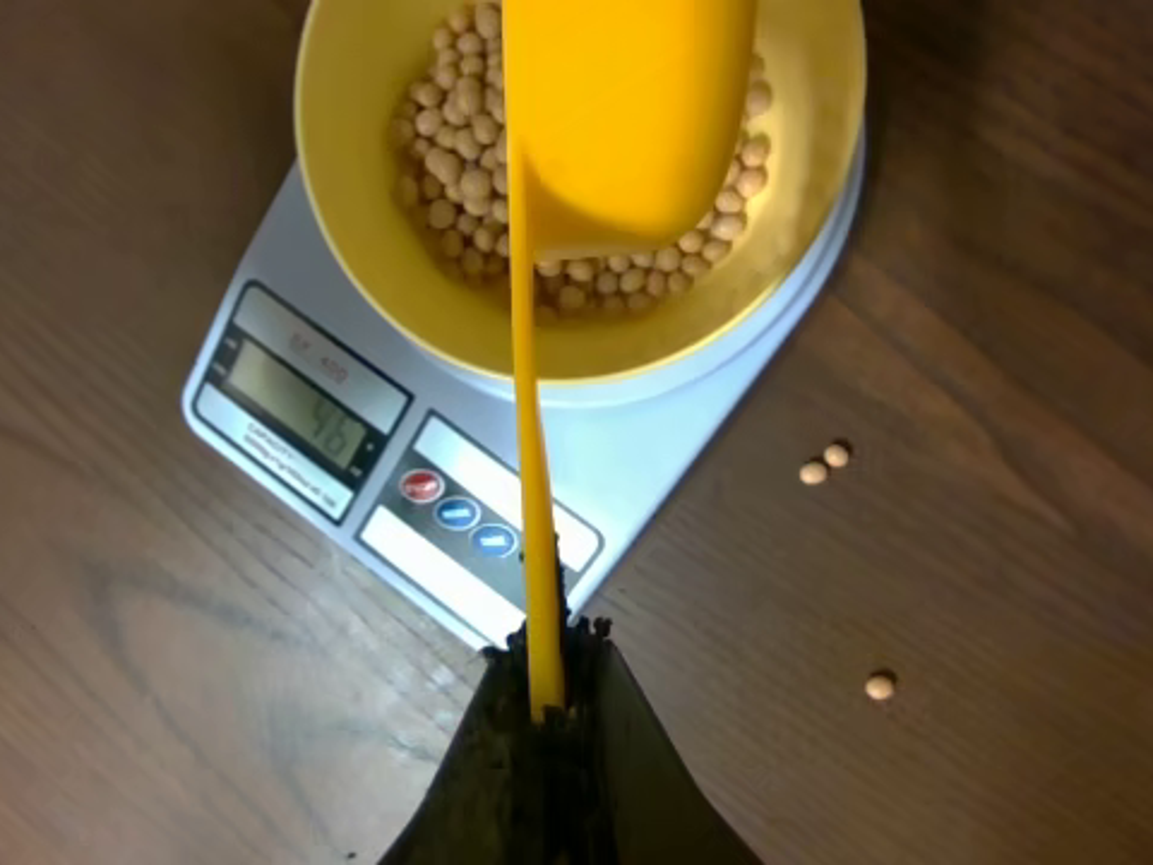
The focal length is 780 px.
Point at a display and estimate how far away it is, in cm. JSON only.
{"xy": [260, 380], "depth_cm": 25.8}
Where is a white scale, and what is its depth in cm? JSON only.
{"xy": [373, 433], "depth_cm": 25.0}
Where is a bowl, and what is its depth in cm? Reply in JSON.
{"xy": [366, 44], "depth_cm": 18.3}
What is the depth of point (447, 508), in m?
0.248
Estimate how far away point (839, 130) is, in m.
0.149
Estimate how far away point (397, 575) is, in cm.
25.9
